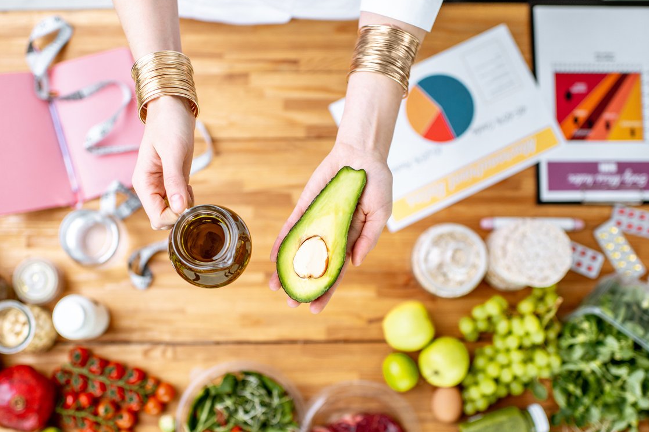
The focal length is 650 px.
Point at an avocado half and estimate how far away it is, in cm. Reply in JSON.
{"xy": [321, 238], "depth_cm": 67.1}
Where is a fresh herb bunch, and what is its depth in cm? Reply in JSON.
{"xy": [604, 376], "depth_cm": 88.4}
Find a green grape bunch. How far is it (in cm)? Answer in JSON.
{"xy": [511, 347], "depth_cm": 88.2}
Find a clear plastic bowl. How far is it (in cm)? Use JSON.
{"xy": [642, 327], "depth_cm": 86.6}
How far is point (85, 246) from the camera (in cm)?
92.1
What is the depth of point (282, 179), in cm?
94.6
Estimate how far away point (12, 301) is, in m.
0.88
